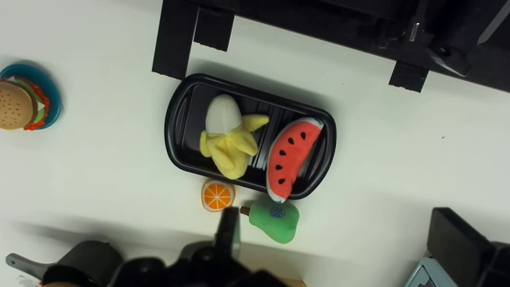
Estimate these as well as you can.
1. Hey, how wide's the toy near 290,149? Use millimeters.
I'd say 53mm.
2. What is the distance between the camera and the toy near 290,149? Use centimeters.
The camera is 51.7cm from the toy near 290,149.
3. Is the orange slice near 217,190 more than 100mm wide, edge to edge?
no
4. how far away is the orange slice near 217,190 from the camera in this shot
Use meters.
Close to 0.556m.
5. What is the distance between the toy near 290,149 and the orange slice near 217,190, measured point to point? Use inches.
Estimated: 5.3in.
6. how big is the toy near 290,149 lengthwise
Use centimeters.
It measures roughly 12.8cm.
